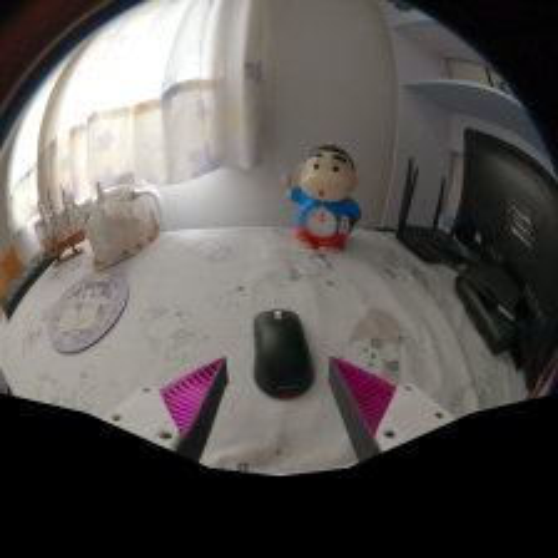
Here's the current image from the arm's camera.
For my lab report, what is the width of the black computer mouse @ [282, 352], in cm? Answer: 6.3
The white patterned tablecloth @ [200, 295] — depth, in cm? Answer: 33.7
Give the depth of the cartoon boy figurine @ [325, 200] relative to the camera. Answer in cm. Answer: 38.9
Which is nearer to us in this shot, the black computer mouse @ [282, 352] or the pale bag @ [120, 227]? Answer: black computer mouse
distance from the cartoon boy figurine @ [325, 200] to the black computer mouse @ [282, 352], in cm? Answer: 28.9
